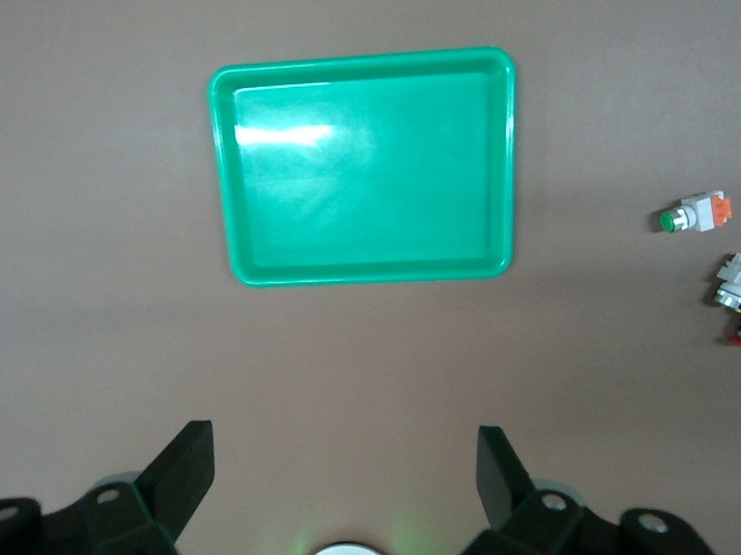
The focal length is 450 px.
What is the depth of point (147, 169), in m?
0.55
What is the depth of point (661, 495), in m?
0.63
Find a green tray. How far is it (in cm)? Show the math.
Location: (365, 168)
Opposite edges: (219, 180), (514, 161)
Apparent size = √((514 - 219)² + (180 - 161)²) = 296 px
Actual size ≈ 34.1 cm
Depth = focal length · actual size / apparent size = 450 · 34.1 / 296 = 51.8 cm
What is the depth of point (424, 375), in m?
0.60
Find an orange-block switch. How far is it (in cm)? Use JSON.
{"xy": [697, 213], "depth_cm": 50.1}
